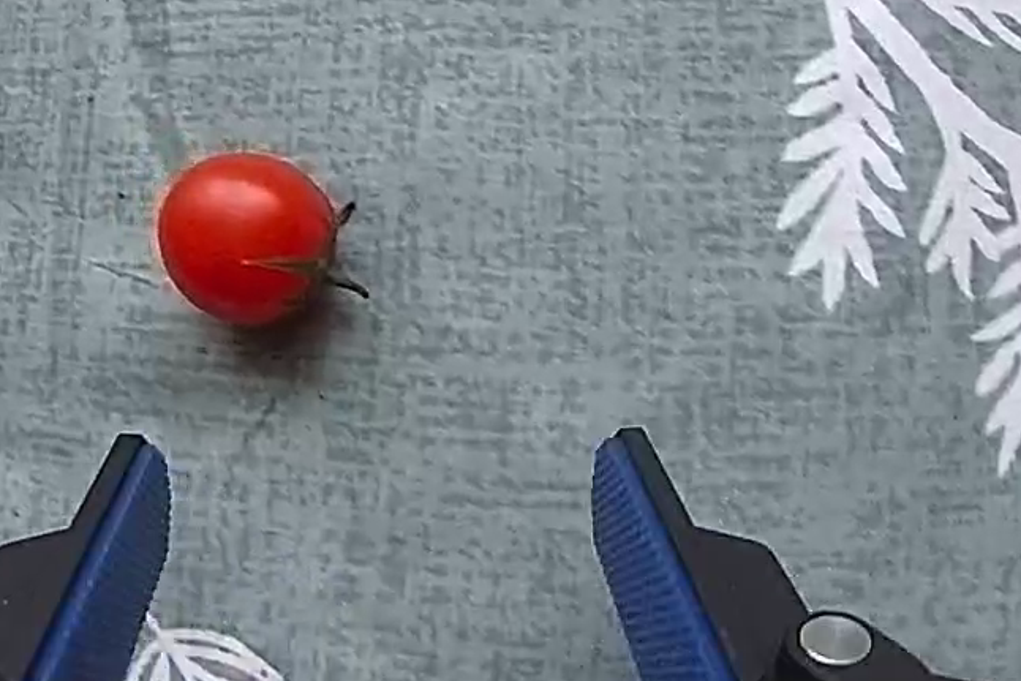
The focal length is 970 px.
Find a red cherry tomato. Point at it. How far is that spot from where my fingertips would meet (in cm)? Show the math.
Where the fingertips would meet: pixel (389, 470), depth ≈ 12.9 cm
Red cherry tomato: pixel (244, 226), depth ≈ 14.7 cm
Ahead = object depth − fingertip depth = 14.7 − 12.9 = 1.8 cm
Right of the fingertips ≈ -2.2 cm
Down from the fingertips ≈ -3.3 cm
Total distance = √(ahead² + right² + down²) = √(1.8² + (-2.2)² + (-3.3)²) = 4.4 cm
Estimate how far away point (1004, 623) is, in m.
0.120
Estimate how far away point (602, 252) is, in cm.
15.1
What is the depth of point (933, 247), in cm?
13.6
